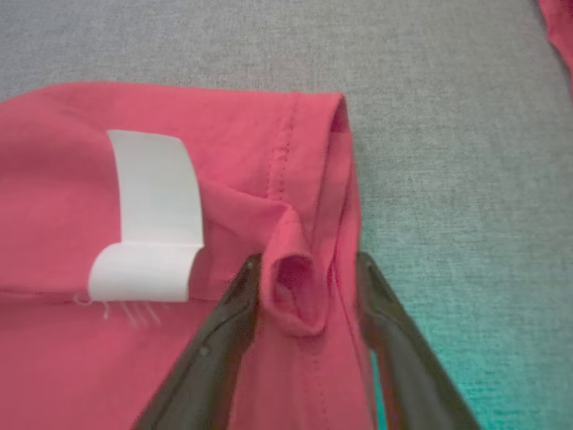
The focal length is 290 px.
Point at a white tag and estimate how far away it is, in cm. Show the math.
Location: (154, 215)
Edges: (141, 300), (162, 135)
Span in the image = sqrt((162 - 141)**2 + (300 - 135)**2) = 166 px
Real span ~ 5.3 cm
Depth = focal length * real span / span in the image = 290 * 5.3 / 166 = 9.3 cm
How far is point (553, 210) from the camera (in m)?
0.10
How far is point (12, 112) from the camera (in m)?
0.10
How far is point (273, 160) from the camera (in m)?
0.10
